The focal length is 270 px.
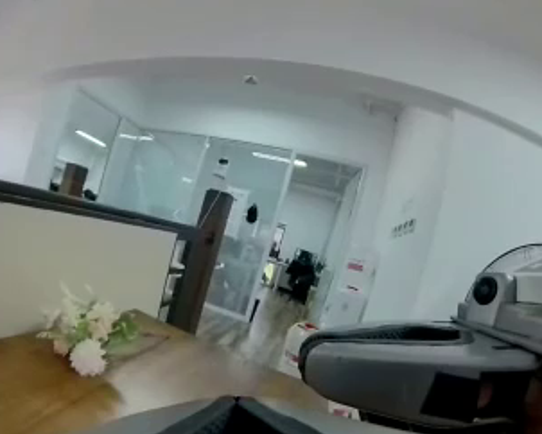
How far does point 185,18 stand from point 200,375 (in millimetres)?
2272

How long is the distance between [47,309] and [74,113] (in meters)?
3.397

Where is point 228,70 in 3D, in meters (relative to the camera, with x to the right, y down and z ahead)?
(-0.270, -1.029, 1.808)

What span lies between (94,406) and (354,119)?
3.677 metres

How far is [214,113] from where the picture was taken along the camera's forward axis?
3567mm

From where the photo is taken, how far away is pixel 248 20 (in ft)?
5.516

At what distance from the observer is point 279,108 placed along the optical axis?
3.472m

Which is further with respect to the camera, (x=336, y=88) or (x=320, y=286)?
(x=320, y=286)

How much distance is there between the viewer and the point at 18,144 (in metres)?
2.193

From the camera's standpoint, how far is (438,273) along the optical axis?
132.5 cm

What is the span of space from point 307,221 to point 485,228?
9.408 feet

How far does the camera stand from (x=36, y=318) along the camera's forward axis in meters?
0.406

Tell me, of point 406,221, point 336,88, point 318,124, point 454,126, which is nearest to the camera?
point 454,126

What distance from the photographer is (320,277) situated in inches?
155.63

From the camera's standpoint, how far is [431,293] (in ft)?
4.300

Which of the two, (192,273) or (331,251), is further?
(331,251)

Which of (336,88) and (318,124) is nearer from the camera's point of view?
(336,88)

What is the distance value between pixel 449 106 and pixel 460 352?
187.6cm

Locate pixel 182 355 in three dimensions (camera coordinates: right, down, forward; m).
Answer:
(-0.199, 0.314, 0.536)

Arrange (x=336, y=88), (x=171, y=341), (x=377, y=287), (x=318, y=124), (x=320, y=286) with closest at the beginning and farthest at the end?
(x=171, y=341), (x=336, y=88), (x=377, y=287), (x=318, y=124), (x=320, y=286)

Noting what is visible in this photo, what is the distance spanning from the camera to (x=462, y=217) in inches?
53.38

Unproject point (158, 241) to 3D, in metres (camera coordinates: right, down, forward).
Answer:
(-0.388, 0.078, 0.884)

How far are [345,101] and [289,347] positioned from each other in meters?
2.979
